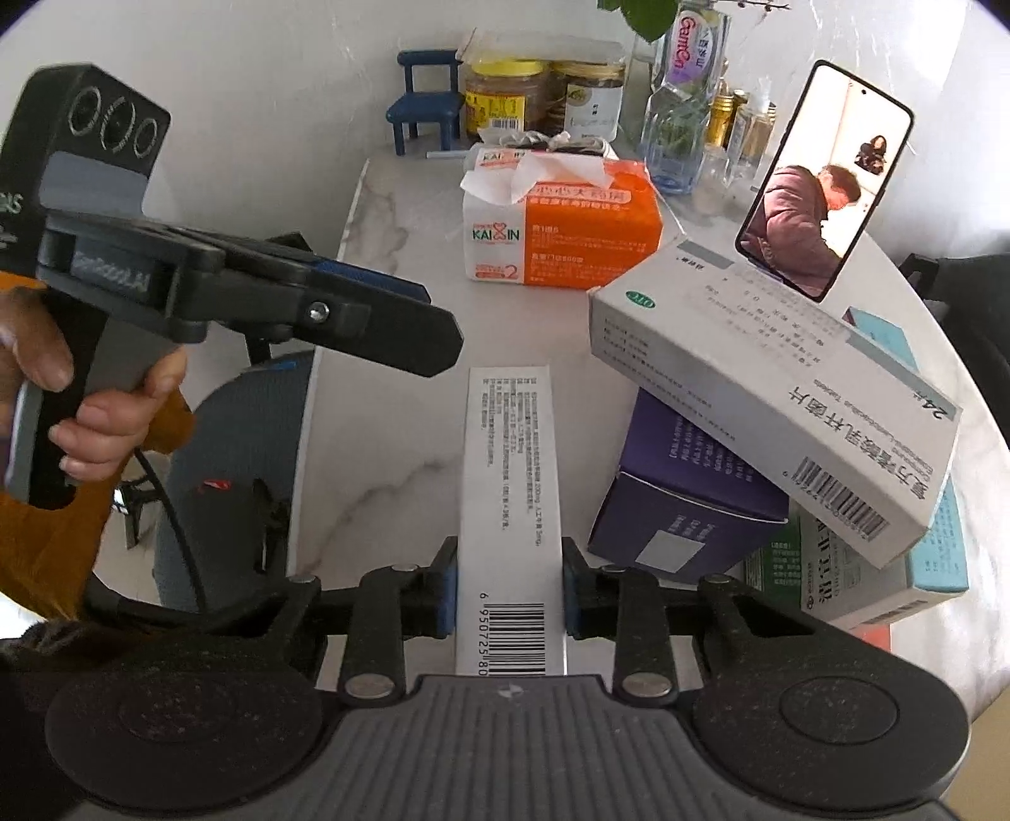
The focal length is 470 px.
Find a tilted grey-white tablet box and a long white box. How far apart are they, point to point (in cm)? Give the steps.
Tilted grey-white tablet box: pixel (757, 378), depth ≈ 13.3 cm
Long white box: pixel (508, 479), depth ≈ 13.2 cm
Difference in the image plane ≈ 8.4 cm
Depth difference = 13.3 − 13.2 = 0.1 cm
Straight-line distance = √(difference in the image plane² + depth difference²) = √(8.4² + 0.1²) = 8.4 cm
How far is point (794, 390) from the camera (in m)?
0.128
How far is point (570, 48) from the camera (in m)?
0.351
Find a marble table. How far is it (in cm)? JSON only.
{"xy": [385, 442], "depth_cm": 25.6}
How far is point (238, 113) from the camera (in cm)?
40.6
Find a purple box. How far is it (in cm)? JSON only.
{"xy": [682, 498], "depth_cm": 15.1}
